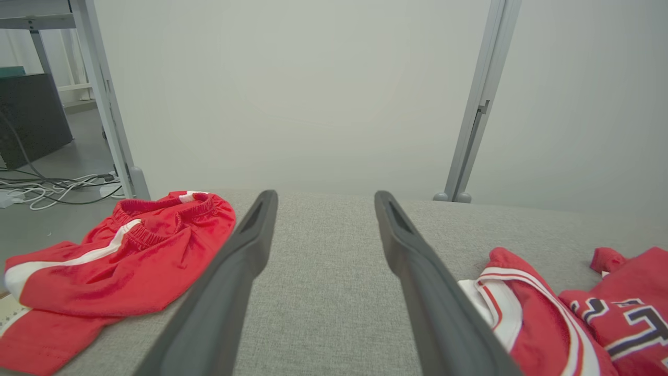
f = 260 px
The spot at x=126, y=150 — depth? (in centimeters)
The spot at x=126, y=150 has a depth from the camera of 77 centimeters.

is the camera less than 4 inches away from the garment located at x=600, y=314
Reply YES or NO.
NO

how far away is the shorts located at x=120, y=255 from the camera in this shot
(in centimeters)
The camera sees the shorts located at x=120, y=255 at a depth of 25 centimeters.

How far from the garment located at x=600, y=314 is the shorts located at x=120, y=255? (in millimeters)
Measured point to point, the shorts located at x=120, y=255 and the garment located at x=600, y=314 are 419 millimeters apart.

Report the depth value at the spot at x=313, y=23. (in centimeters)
Seen from the camera, the spot at x=313, y=23 lies at a depth of 58 centimeters.

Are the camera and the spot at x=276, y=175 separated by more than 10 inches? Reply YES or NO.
YES

